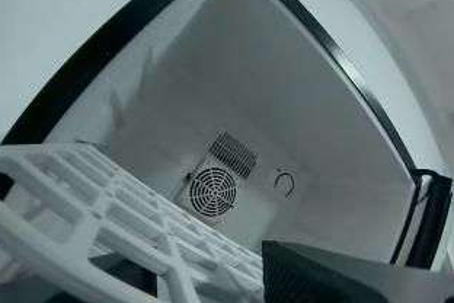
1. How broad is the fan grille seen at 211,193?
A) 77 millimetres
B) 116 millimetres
A
